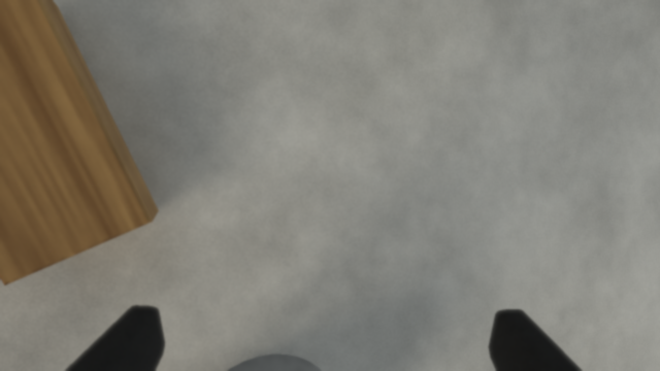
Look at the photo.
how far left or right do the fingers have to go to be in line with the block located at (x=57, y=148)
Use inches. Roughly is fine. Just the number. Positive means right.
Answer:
-3
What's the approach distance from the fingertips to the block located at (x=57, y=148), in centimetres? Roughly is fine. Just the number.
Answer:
4
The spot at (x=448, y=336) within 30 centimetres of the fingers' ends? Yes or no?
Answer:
yes
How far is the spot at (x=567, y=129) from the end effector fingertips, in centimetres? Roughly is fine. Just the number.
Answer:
20
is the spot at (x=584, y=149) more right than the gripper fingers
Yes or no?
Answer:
yes
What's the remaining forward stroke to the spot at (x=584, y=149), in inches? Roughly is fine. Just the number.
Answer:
6
